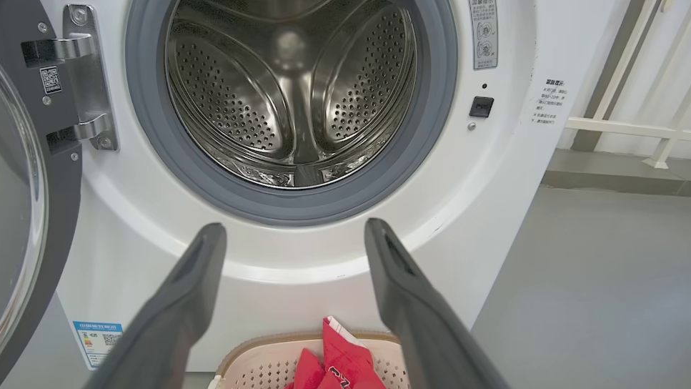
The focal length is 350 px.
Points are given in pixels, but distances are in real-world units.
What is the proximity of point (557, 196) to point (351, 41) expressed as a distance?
47.14 inches

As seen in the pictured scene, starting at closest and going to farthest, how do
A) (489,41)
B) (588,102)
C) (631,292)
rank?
1. (489,41)
2. (631,292)
3. (588,102)

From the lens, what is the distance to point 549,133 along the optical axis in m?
0.403

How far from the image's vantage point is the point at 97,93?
30.3cm

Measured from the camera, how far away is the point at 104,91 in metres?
0.306

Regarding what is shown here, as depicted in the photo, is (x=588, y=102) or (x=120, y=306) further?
(x=588, y=102)

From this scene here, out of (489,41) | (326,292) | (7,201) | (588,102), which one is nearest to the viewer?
(7,201)

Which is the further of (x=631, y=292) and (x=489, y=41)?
(x=631, y=292)

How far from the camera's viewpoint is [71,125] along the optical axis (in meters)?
0.277

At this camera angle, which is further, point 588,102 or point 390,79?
point 588,102

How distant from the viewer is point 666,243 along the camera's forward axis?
44.37 inches

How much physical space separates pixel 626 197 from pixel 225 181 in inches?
59.53

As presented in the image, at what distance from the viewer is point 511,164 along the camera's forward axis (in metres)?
0.416

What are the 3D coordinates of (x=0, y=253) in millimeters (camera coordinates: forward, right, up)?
(225, -253, -45)

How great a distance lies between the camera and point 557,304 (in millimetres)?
833

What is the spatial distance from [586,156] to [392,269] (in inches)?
69.91

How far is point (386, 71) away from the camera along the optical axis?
0.399m

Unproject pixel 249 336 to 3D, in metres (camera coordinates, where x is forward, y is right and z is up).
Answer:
(0.494, -0.137, -0.201)

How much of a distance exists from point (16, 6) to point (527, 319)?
36.25 inches

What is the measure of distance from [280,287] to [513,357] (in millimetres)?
482

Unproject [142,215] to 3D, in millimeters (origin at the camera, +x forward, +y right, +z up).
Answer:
(385, -236, -26)

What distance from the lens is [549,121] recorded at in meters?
0.396

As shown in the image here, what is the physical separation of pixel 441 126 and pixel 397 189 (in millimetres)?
91
